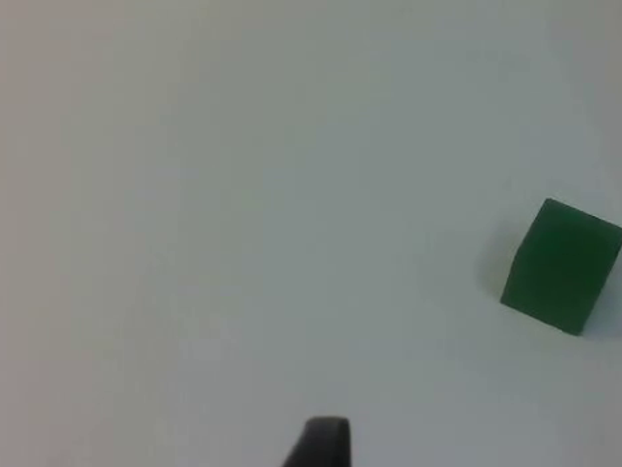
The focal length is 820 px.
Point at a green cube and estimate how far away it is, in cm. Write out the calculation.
Location: (570, 248)
Edge pixels: (538, 319), (585, 213)
Apparent span = sqrt((585 - 538)**2 + (319 - 213)**2) = 116 px
True span ~ 6.6 cm
Distance = focal length * true span / apparent span = 820 * 6.6 / 116 = 46.7 cm
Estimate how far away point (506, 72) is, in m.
0.61
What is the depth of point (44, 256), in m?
0.48
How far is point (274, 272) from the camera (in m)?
0.49
